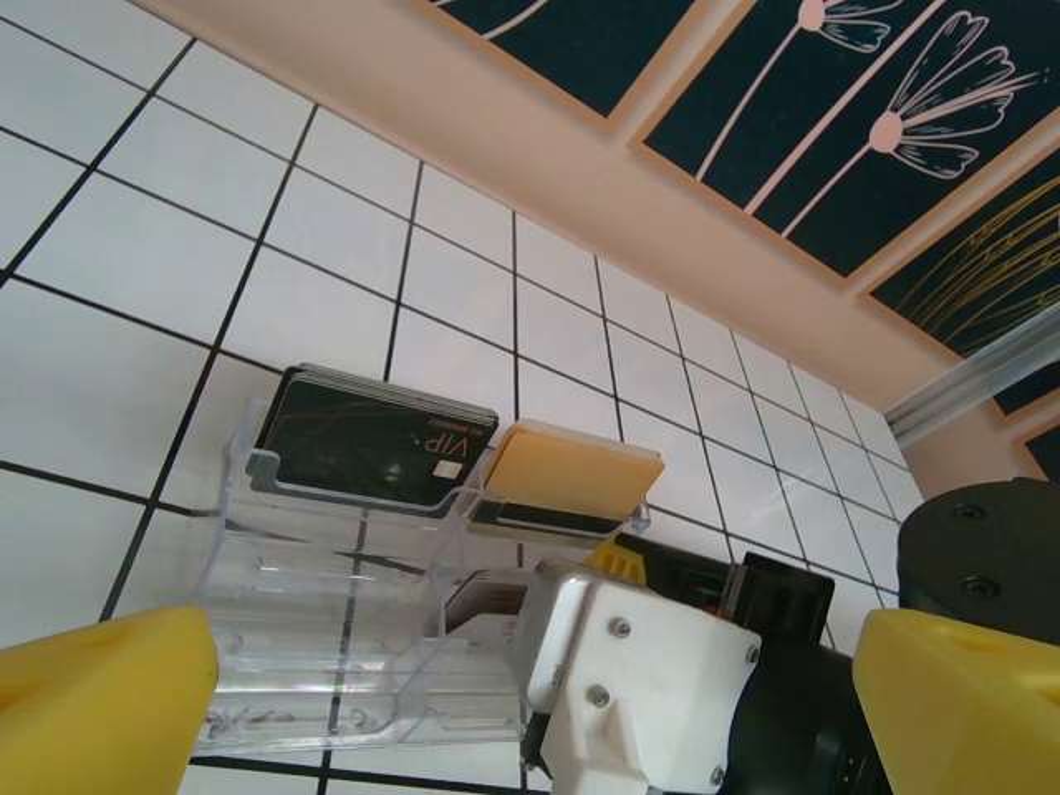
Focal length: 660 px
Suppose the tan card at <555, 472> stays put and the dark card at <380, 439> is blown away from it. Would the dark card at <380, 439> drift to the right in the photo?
no
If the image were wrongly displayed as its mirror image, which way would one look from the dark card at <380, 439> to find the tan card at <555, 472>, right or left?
left
